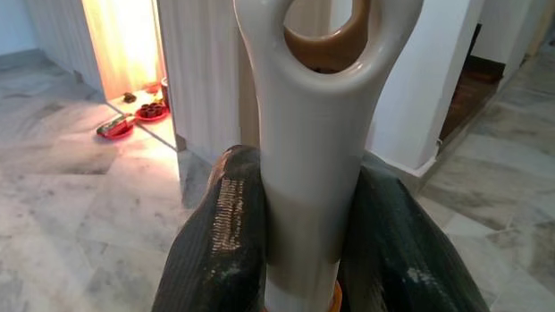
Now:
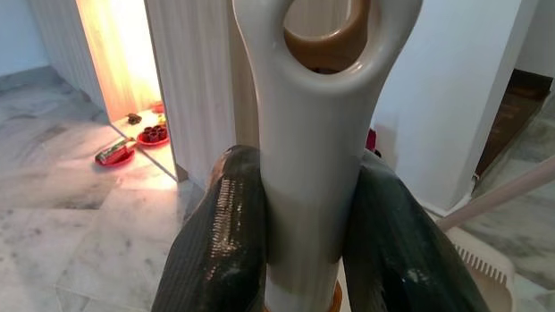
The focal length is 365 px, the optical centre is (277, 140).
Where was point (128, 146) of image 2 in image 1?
[128, 120]
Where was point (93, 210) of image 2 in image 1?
[100, 175]
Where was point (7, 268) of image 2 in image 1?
[27, 222]
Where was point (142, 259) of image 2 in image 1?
[152, 213]
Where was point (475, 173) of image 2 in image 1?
[438, 139]
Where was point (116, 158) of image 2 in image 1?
[117, 131]
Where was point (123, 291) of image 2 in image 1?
[138, 238]
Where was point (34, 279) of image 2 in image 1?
[54, 230]
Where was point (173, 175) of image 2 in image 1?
[173, 146]
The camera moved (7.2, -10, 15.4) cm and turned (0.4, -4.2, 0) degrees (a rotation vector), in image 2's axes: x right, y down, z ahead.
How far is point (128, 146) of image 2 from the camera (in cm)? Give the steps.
In image 1: (128, 120)
Lens distortion: small
Without the rotation = (128, 120) rotated by (-0.4, 4.2, 0) degrees = (158, 123)
Parallax in x = 158 - 128 = 30 px
Pixels from centre = 158 - 277 = -119 px
Depth = (focal length * move right - pixels from centre * move ahead) / parallax = (365 * 7.2 - (-119) * 15.4) / 30 = (2628 - (-1832.6)) / 30 = 4460.6 / 30 = 148.7 cm
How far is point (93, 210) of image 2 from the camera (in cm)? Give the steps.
In image 1: (100, 175)
Lens distortion: small
Without the rotation = (100, 175) rotated by (-0.4, 4.2, 0) degrees = (132, 176)
Parallax in x = 132 - 93 = 39 px
Pixels from centre = 132 - 277 = -145 px
Depth = (focal length * move right - pixels from centre * move ahead) / parallax = (365 * 7.2 - (-145) * 15.4) / 39 = (2628 - (-2233)) / 39 = 4861 / 39 = 124.6 cm
